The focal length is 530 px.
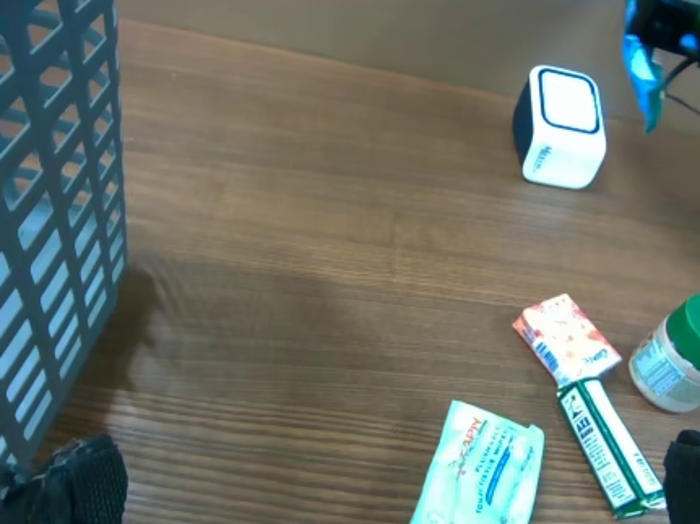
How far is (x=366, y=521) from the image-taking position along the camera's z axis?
0.325m

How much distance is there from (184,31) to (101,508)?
71.0cm

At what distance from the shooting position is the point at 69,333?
0.322 meters

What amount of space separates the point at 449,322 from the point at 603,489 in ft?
0.559

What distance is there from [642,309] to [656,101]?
7.66 inches

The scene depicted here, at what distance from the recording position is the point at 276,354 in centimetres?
39.7

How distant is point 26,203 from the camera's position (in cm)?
22.7

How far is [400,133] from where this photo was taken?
618 mm

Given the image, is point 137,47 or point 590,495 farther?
point 137,47

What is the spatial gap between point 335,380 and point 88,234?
0.187 m

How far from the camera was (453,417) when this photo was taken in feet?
1.132

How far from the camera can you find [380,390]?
389mm

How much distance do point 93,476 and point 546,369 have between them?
1.300 feet

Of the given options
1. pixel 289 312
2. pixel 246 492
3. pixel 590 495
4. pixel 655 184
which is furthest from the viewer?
pixel 655 184

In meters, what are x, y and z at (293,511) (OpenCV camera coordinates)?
(-0.034, 0.154, 0.323)

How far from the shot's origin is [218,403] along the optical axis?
365mm

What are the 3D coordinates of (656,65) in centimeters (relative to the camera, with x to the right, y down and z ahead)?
(25.3, -16.3, 41.5)

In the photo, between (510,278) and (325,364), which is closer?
(325,364)

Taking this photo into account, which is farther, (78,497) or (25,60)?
(25,60)

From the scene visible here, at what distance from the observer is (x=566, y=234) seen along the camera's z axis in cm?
54.4

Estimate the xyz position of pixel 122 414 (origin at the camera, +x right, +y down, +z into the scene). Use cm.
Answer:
(-14.6, 9.9, 35.1)

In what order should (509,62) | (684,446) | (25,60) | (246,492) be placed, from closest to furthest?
1. (684,446)
2. (25,60)
3. (246,492)
4. (509,62)

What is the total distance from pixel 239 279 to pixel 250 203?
0.306 ft
